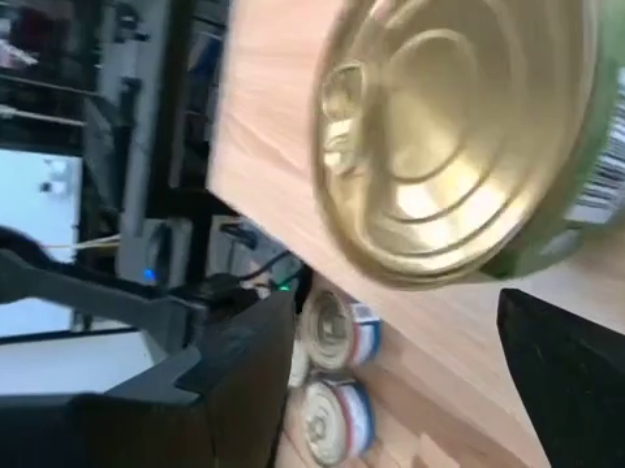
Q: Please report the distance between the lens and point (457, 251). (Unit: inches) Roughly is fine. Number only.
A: 4
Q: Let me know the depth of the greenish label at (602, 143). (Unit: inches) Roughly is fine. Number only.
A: 3
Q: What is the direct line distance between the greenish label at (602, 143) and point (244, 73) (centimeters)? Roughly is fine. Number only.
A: 32
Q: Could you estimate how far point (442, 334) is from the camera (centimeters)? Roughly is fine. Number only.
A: 17
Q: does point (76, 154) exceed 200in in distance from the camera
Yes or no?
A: No
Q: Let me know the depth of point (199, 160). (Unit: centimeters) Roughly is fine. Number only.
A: 77
